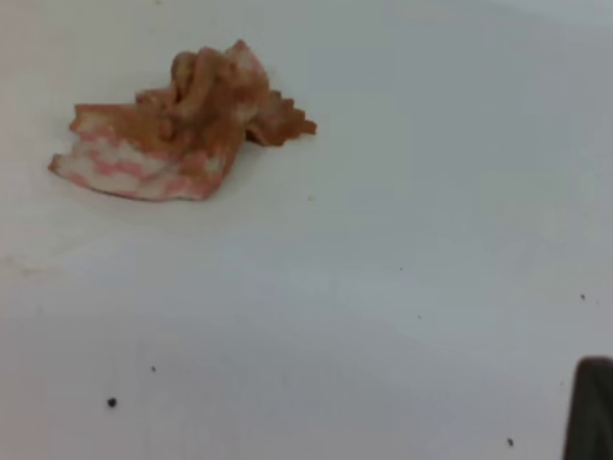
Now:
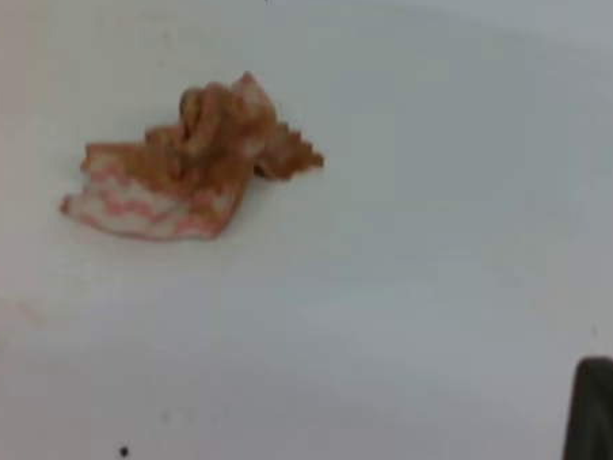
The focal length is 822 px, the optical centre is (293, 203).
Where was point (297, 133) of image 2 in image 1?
[290, 101]
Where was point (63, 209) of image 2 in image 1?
[51, 168]
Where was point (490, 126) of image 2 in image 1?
[482, 100]
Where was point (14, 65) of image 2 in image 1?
[1, 26]
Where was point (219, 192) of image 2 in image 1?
[210, 155]
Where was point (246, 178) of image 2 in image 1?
[238, 142]
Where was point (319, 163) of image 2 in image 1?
[311, 131]
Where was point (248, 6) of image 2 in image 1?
out of view
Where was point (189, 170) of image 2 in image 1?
[180, 132]
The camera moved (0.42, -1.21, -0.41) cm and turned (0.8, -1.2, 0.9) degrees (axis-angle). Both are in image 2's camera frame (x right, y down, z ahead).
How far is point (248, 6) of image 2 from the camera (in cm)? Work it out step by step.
In image 1: out of view, so can't triangulate
Estimated depth ≈ 61.2 cm
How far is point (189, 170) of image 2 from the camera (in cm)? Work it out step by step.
In image 1: (180, 132)
Lens distortion: small
With the camera's turn undone = (180, 132) rotated by (-0.8, 1.2, -0.9) degrees = (197, 145)
Parallax in y = 145 − 170 = -25 px
Pixels from centre = 145 − 203 = -58 px
Depth = (focal length × move down − pixels from centre × move ahead) ÷ parallax = (822 × (-1.21) − (-58) × (-0.41)) ÷ (-25) = (-994.62 − 23.78) ÷ (-25) = -1018.4 ÷ (-25) = 40.7 cm
